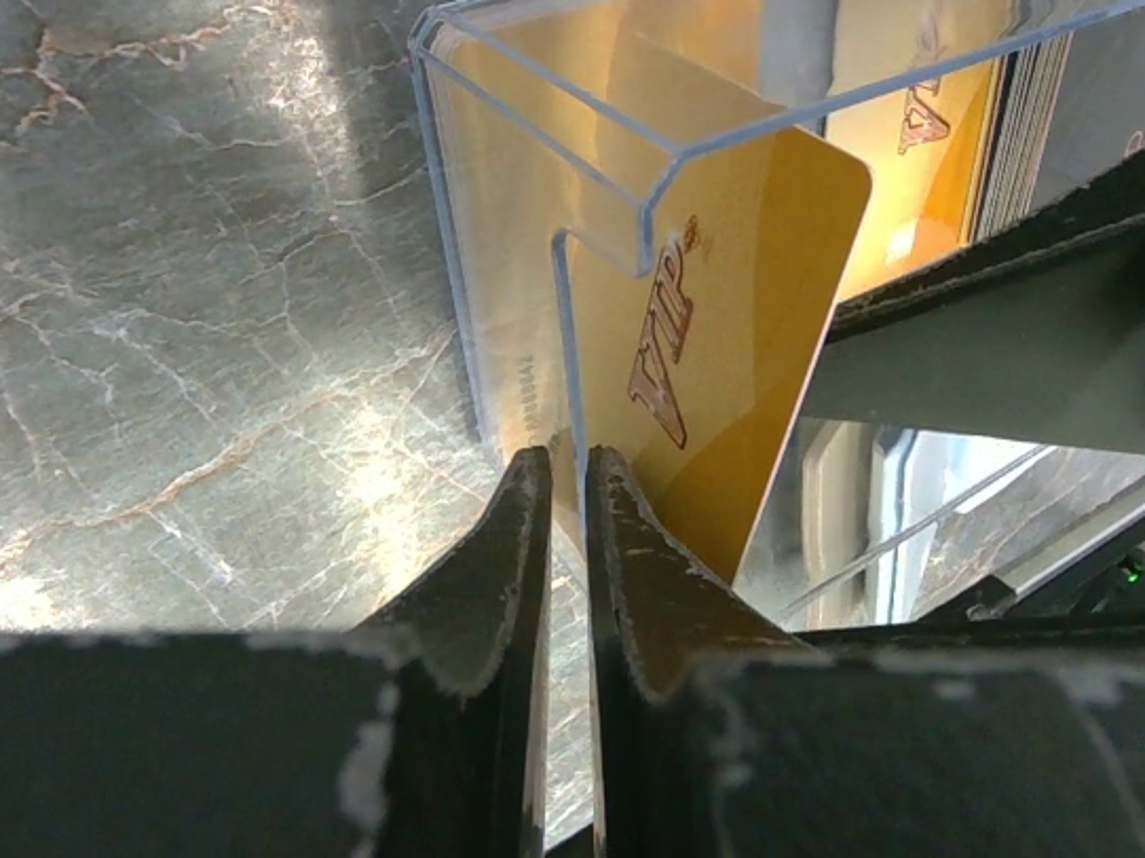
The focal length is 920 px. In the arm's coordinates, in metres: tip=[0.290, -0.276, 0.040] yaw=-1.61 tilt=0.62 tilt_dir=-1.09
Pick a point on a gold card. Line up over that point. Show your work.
Gold card: pixel (702, 330)
Going straight down, the gripper lands at: (475, 365)
Offset right in the picture ≈ 0.011 m
Offset up in the picture ≈ 0.031 m
Picture right, in the arm's axes = (cos(yaw), sin(yaw)) = (cos(-1.61), sin(-1.61)) = (-0.039, -0.999)
Picture up, in the arm's axes = (-sin(yaw), cos(yaw)) = (0.999, -0.039)
Move = offset right × picture right + offset up × picture up = 0.011 × (-0.039, -0.999) + 0.031 × (0.999, -0.039) = (0.031, -0.012) m
Target = tip + move = (0.290, -0.276) + (0.031, -0.012) = (0.321, -0.288) m
Distance to move = √(0.031² + (-0.012)²) = 0.033 m
Lined up to begin with (within 0.02 m)? 0.033 ≥ 0.02, so no
